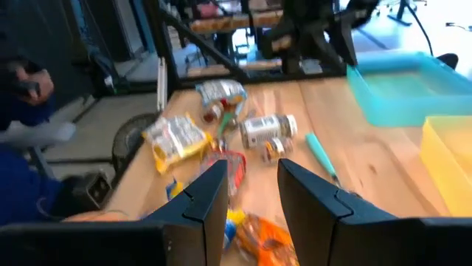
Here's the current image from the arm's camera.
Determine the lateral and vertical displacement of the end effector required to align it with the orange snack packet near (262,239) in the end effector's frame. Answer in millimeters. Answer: Right: 24 millimeters, then down: 171 millimeters.
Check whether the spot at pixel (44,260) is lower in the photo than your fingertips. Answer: Yes.
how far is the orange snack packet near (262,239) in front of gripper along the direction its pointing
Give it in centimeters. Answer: About 13.4 centimeters.
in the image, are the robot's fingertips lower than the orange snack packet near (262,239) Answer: No.
